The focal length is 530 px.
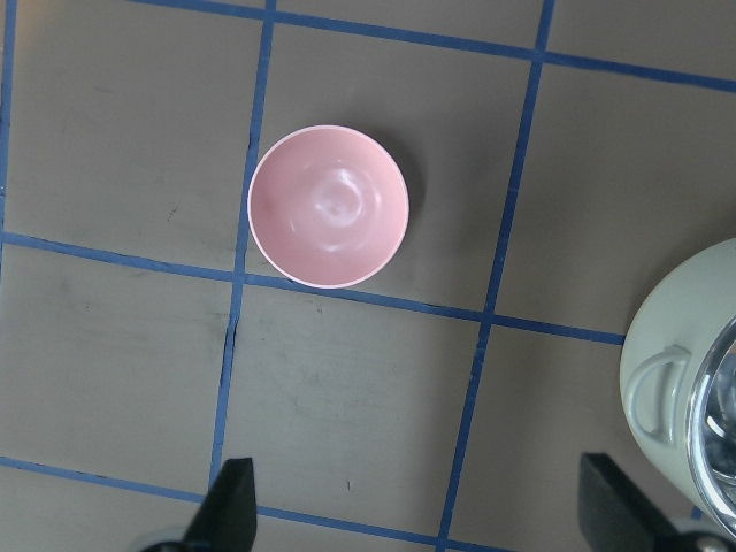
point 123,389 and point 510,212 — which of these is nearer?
point 510,212

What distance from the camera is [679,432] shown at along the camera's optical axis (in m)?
0.38

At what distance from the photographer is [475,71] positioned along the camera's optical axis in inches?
18.37

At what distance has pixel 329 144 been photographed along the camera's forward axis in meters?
0.45

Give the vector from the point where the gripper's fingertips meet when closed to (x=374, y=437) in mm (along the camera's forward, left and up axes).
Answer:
(364, 11, -102)

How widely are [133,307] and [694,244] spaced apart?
1.730ft

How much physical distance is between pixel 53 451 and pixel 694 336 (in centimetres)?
60.1

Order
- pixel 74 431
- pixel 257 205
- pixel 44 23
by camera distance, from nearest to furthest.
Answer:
1. pixel 257 205
2. pixel 44 23
3. pixel 74 431

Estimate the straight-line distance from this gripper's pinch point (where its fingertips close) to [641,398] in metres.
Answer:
0.32

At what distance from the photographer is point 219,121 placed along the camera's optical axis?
1.592 feet

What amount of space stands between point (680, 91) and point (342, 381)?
400 mm

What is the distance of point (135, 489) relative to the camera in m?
0.55

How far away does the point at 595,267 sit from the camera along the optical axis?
48.7 centimetres

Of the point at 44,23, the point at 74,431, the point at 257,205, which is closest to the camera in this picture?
the point at 257,205

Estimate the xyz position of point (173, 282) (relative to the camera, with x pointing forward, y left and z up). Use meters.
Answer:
(0.512, 0.192, -0.007)

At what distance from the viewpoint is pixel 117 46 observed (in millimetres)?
480

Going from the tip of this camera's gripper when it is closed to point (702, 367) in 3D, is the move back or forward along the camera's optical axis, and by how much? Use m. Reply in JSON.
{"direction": "forward", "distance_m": 0.202}

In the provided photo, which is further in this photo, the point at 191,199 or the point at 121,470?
the point at 121,470

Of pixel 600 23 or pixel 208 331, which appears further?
pixel 208 331

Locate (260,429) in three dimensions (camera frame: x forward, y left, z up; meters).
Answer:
(0.530, 0.112, -0.154)

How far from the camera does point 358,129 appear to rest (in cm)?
48.0

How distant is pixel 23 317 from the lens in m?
0.53

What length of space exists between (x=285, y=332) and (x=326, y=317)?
0.04 metres

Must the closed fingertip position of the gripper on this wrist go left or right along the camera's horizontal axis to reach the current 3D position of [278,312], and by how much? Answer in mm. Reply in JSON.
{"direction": "left", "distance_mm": 102}

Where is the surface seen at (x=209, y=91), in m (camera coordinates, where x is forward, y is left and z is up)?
(0.482, 0.148, 0.166)

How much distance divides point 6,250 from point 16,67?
0.17 metres

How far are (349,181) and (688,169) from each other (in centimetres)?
30.0
